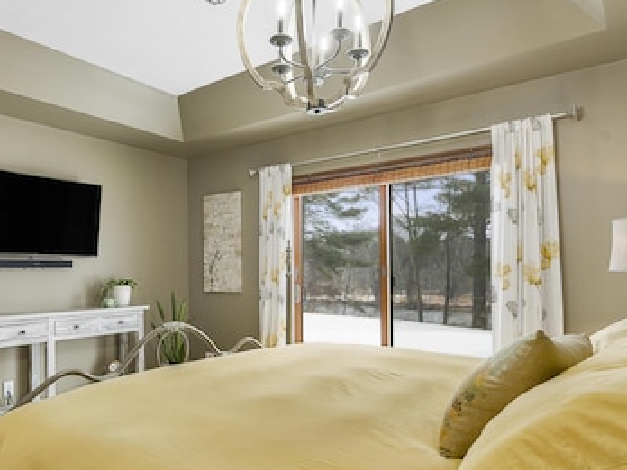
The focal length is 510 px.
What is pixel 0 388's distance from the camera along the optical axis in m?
3.86

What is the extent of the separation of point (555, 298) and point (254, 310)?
8.78 feet

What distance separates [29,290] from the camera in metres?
4.13

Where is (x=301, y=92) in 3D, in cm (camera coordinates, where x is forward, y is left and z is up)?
(426, 12, 113)

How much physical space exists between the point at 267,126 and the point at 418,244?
1.65 metres

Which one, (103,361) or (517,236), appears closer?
(517,236)

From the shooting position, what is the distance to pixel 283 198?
15.9ft

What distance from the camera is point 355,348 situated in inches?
106

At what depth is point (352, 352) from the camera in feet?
8.38

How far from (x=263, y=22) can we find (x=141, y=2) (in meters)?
0.78

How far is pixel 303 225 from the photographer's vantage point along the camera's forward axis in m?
5.01

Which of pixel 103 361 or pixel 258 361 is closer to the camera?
pixel 258 361

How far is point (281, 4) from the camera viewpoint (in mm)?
2153

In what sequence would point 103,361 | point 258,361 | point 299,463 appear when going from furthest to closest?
1. point 103,361
2. point 258,361
3. point 299,463

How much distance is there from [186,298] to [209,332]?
0.48m

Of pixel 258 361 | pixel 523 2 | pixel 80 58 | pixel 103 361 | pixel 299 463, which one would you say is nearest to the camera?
pixel 299 463

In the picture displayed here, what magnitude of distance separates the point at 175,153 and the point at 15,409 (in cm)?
413

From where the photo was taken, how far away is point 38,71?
3.70m

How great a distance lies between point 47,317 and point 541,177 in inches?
148

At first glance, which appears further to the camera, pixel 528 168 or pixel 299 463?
pixel 528 168

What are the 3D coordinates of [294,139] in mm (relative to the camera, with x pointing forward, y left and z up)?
(4931, 203, 881)

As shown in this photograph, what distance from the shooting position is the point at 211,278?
5.35 m

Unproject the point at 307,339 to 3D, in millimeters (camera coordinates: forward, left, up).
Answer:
(4882, 78, -1017)
